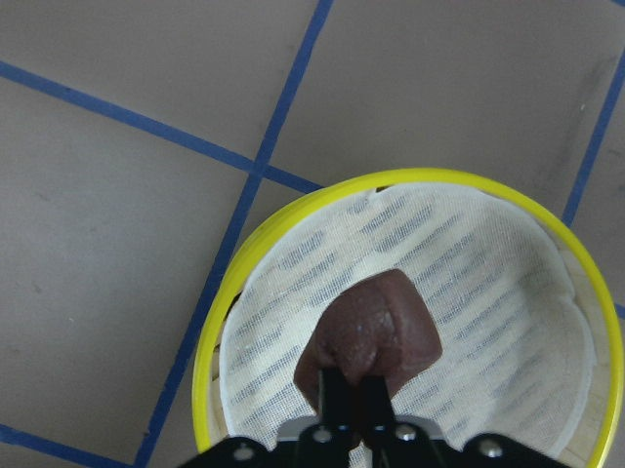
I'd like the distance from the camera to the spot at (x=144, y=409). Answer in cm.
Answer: About 32.7 cm.
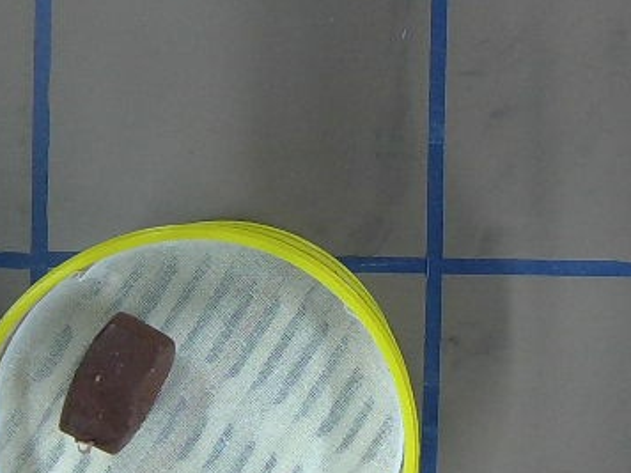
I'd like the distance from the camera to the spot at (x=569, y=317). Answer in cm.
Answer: About 50.5 cm.
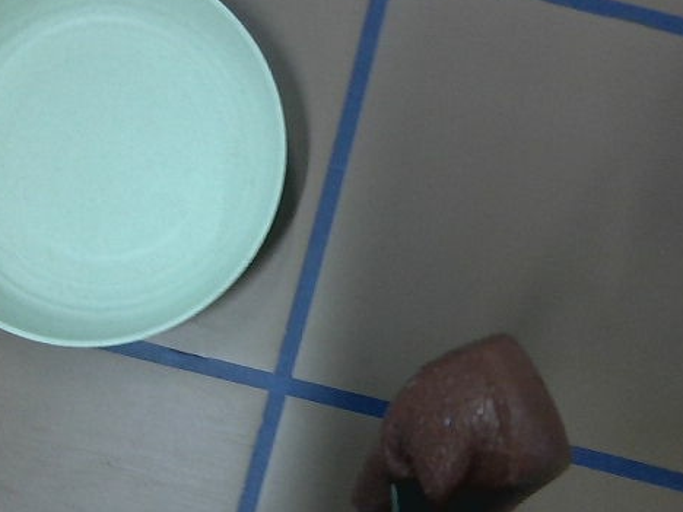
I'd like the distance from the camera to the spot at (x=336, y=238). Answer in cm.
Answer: About 36.6 cm.
